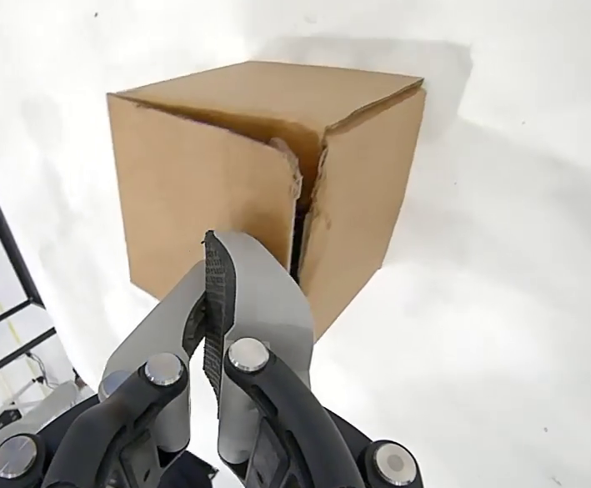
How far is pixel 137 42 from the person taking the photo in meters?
0.210

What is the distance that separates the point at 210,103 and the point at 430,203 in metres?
0.100

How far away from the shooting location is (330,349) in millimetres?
241

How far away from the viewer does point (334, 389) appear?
0.254 meters

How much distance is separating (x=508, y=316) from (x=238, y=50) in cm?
16.5

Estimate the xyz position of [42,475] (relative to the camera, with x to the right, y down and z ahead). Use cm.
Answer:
(-4.2, 3.9, 5.9)

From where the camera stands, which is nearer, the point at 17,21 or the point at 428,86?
the point at 428,86

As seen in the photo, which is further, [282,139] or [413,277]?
[413,277]

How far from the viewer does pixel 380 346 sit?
0.219 meters

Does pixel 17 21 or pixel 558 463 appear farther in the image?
pixel 17 21

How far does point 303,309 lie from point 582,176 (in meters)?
0.109

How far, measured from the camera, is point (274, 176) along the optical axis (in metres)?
0.105

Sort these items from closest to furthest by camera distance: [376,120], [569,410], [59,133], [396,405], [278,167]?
[278,167]
[376,120]
[569,410]
[396,405]
[59,133]

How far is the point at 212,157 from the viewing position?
0.357 feet

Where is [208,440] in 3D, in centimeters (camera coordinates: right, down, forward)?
(-8.9, 19.7, 38.5)

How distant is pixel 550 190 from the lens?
148 millimetres

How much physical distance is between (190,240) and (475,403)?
0.529ft

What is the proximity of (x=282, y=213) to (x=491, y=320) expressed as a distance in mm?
119

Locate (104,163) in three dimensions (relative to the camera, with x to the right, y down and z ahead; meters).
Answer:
(-0.144, -0.059, 0.278)

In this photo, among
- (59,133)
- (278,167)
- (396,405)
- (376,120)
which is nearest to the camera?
(278,167)

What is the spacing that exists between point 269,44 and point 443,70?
73mm

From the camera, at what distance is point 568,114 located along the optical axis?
0.136 metres

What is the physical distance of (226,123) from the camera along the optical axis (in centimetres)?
11.0
